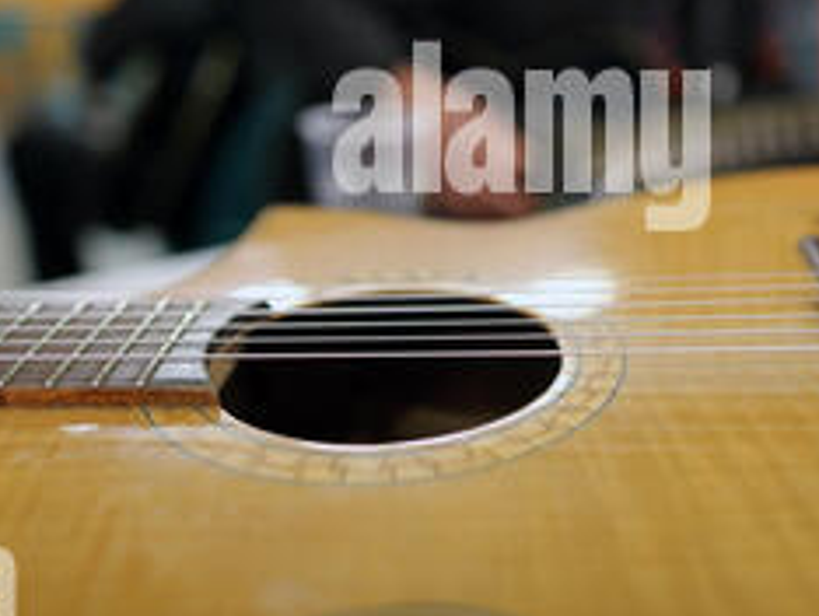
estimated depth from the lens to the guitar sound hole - 41.2 cm
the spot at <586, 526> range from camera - 29.1 cm
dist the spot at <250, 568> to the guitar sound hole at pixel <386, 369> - 13.2 cm
